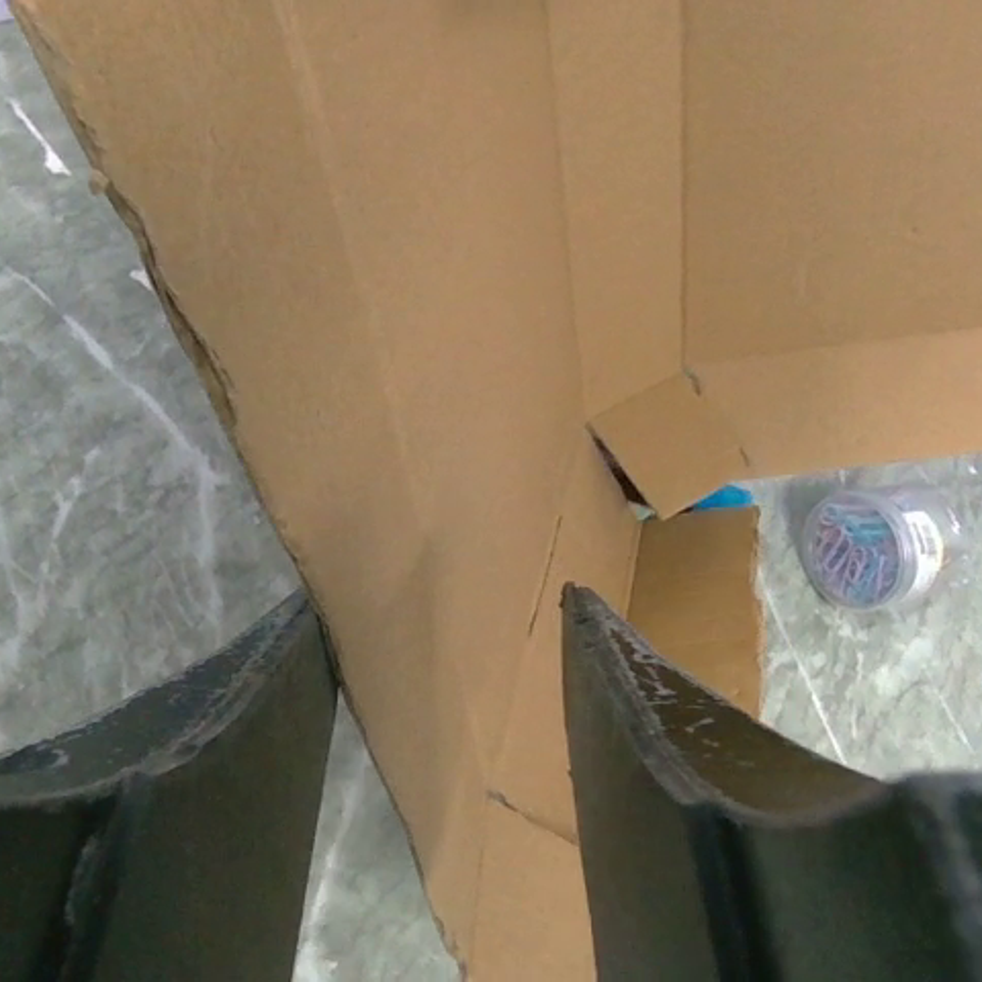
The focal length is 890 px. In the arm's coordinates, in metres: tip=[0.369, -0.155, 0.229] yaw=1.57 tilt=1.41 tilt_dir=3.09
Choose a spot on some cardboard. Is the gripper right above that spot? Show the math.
Cardboard: pixel (715, 240)
Going straight down, the gripper lands at: (297, 810)
Gap right in the image ≈ 0.131 m
Gap up in the image ≈ 0.212 m
Image right, in the arm's axes = (cos(yaw), sin(yaw)) = (cos(1.57), sin(1.57)) = (0.001, 1.000)
Image up, in the arm's axes = (-sin(yaw), cos(yaw)) = (-1.000, 0.001)
Move = gap right · image right + gap up · image up = 0.131 · (0.001, 1.000) + 0.212 · (-1.000, 0.001) = (-0.212, 0.131) m
New position = tip + move = (0.369, -0.155) + (-0.212, 0.131) = (0.157, -0.024) m
Length of the move = √((-0.212)² + 0.131²) = 0.249 m
Lined up (within 0.02 m)? 0.249 ≥ 0.02, so no
